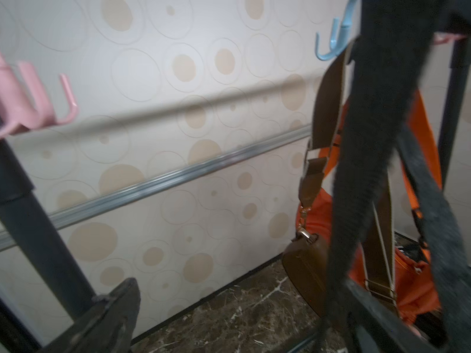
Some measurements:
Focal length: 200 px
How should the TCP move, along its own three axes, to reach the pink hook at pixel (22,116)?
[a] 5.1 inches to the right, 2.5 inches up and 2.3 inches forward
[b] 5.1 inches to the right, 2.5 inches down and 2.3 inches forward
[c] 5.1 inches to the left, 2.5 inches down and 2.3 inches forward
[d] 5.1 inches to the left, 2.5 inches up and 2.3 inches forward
[d]
